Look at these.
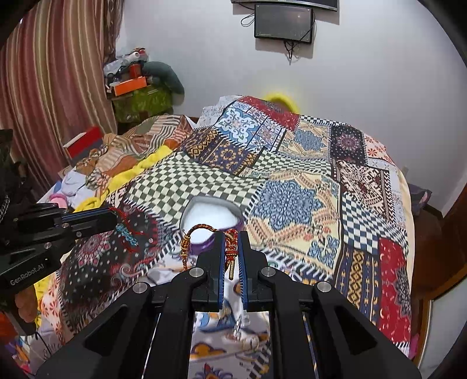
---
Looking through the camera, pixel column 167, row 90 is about 1.432 m away.
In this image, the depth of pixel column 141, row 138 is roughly 0.940 m.
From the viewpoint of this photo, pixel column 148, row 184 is 0.371 m away.
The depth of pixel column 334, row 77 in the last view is 0.892 m.
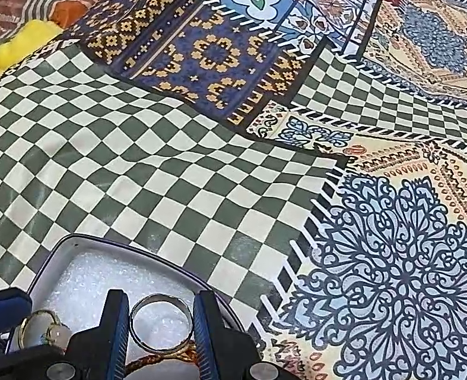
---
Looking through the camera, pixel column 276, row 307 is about 0.165 m away.
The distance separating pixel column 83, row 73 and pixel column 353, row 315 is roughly 0.256 m.
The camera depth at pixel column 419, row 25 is 0.416 m.
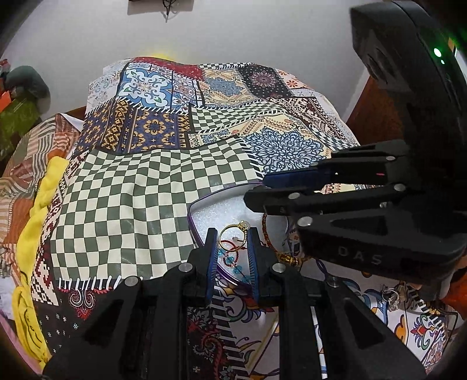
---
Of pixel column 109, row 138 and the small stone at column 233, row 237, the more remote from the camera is pixel column 109, row 138.
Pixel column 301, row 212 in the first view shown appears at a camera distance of 0.296 m.
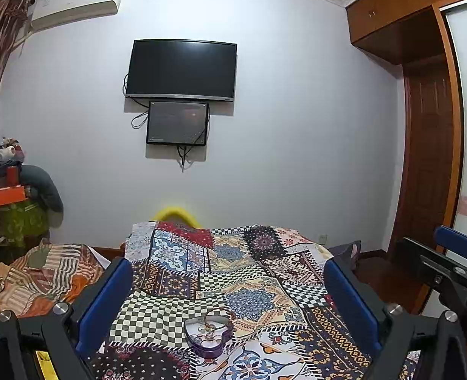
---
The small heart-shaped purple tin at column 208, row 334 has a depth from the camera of 0.393 m.
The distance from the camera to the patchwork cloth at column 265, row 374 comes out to 0.277 m.
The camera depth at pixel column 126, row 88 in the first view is 1.115 m.
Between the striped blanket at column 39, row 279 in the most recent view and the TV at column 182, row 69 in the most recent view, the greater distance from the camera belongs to the TV.
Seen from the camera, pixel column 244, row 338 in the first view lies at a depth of 0.141 m.
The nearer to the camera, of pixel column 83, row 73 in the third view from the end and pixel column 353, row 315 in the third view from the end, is pixel column 353, row 315 in the third view from the end.
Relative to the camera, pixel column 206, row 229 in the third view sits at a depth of 0.155 m.
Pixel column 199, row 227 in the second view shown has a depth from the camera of 0.185 m.
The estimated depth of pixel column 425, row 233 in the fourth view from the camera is 1.486 m.
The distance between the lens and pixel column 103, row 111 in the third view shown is 0.269 m.
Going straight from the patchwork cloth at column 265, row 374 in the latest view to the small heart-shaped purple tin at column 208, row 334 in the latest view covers 0.154 m.
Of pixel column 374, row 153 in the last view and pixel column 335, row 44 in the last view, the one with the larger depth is pixel column 374, row 153 in the last view.
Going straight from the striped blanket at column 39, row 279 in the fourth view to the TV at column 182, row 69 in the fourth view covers 1.471 m.
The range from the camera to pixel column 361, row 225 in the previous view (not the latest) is 0.063 m.
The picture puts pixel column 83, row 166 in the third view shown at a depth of 0.180 m.
